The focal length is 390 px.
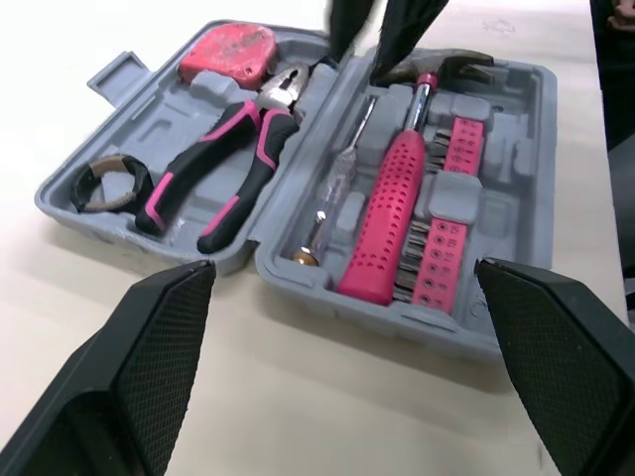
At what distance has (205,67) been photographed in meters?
0.247

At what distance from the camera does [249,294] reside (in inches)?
6.90

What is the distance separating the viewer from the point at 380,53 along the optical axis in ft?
0.513

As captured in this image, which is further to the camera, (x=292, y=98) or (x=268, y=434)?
(x=292, y=98)

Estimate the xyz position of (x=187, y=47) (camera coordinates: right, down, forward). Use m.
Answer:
(-0.089, -0.131, 0.264)

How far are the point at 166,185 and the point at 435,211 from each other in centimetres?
13.0

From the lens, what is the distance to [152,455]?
0.065 meters

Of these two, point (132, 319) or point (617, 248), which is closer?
point (132, 319)

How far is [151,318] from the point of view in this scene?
0.066 meters

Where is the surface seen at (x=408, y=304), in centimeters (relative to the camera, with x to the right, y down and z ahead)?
(3.5, 2.5, 15.0)

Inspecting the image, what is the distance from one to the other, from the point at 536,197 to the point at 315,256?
0.338 feet

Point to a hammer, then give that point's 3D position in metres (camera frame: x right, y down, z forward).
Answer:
(389, 226), at (0.031, -0.005, 0.169)

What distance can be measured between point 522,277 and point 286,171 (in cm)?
13.4

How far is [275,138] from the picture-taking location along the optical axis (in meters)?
0.212

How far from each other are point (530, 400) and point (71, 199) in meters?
0.215

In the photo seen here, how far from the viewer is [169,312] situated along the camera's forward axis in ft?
0.234

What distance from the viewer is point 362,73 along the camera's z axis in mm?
242

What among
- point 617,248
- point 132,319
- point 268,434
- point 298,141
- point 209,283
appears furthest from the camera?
point 298,141
